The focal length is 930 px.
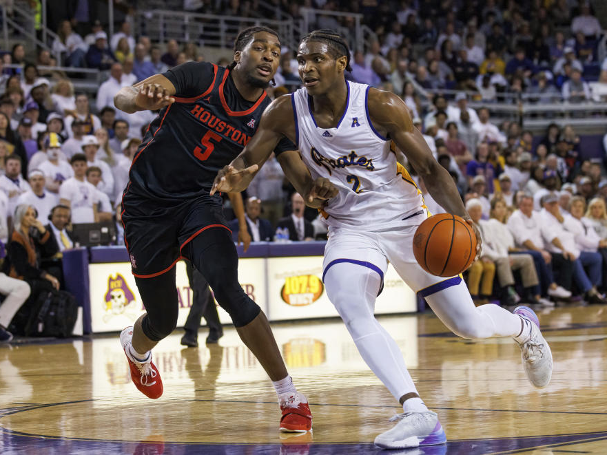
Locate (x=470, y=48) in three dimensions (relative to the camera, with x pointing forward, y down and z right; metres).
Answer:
(21.87, -4.21, 3.92)

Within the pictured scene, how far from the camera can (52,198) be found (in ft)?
38.1

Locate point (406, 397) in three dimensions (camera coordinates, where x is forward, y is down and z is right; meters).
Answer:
(4.04, 0.74, 0.45)

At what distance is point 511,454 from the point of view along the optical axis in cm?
356

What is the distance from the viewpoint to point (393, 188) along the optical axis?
15.2 ft

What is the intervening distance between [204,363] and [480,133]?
1164cm

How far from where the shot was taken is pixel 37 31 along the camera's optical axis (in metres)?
17.1

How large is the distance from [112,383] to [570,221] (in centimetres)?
1022

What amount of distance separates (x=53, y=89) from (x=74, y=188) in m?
2.82

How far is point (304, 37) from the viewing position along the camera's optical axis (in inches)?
180

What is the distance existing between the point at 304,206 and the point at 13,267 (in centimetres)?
441

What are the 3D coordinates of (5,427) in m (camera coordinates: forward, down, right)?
(4.61, 1.00, -1.48)

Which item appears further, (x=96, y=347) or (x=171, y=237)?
(x=96, y=347)

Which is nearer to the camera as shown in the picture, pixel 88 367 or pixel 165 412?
pixel 165 412

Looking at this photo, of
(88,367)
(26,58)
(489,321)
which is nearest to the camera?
(489,321)

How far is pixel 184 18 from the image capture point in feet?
62.2

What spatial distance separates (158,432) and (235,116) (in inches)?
69.3

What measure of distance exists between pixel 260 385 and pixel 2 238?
584 centimetres

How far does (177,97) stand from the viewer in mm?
5121

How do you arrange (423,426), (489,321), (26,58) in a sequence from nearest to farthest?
(423,426) → (489,321) → (26,58)

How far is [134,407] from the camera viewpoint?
5.30 meters

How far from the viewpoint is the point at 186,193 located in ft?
16.7

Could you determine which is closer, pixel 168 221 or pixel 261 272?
pixel 168 221
